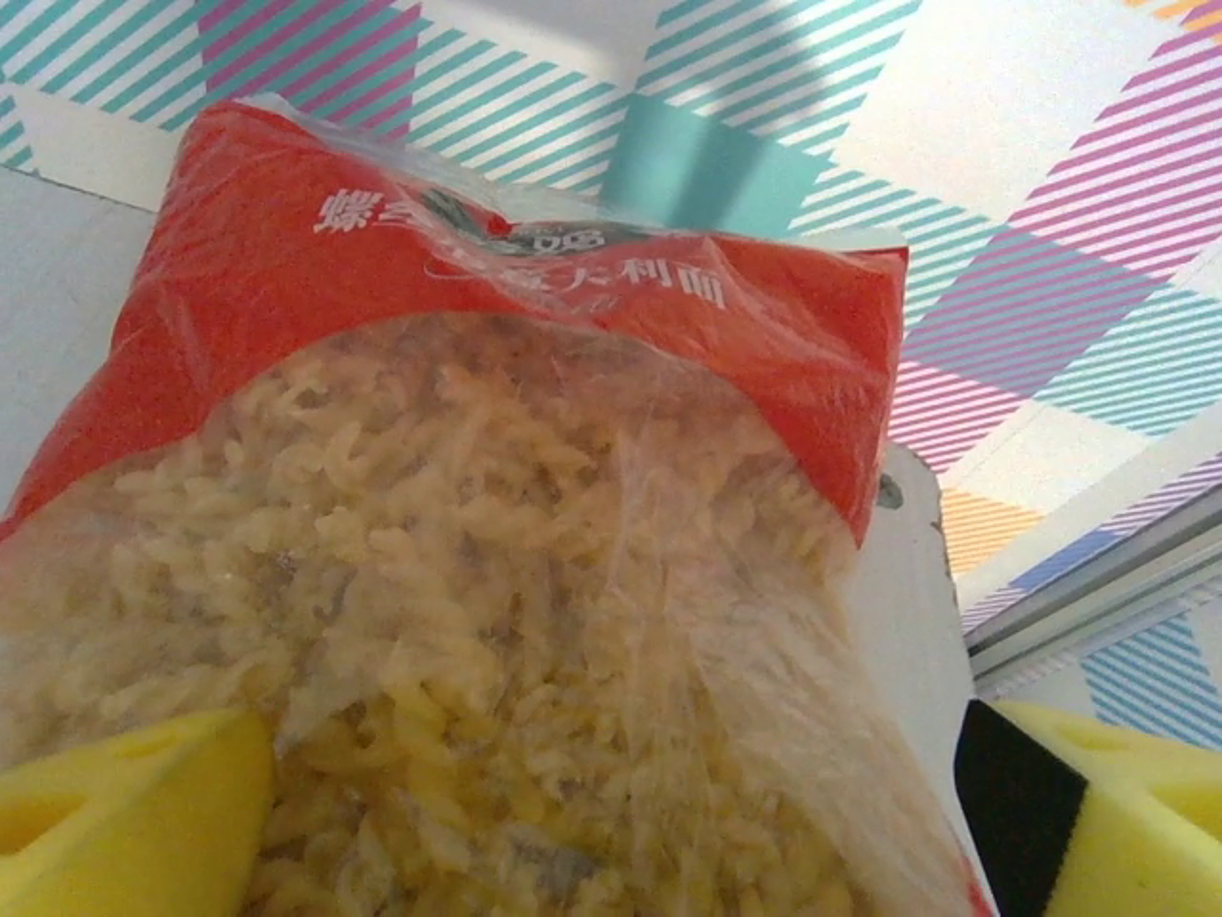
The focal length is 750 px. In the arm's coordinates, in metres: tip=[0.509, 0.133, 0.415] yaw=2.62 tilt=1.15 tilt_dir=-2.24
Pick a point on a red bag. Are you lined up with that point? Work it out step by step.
Red bag: at (518, 480)
Where the gripper would land if lowered vertically: (607, 750)
Gap right in the image ≈ -0.015 m
Gap up in the image ≈ 0.038 m
Image right, in the arm's axes = (cos(yaw), sin(yaw)) = (cos(2.62), sin(2.62)) = (-0.867, 0.498)
Image up, in the arm's axes = (-sin(yaw), cos(yaw)) = (-0.498, -0.867)
Move = gap right × image right + gap up × image up = -0.015 × (-0.867, 0.498) + 0.038 × (-0.498, -0.867) = (-0.006, -0.040) m
Goal = tip + move = (0.509, 0.133) + (-0.006, -0.040) = (0.503, 0.093) m
Distance to move = √((-0.006)² + (-0.040)²) = 0.040 m
Lined up (within 0.02 m)? 0.040 ≥ 0.02, so no
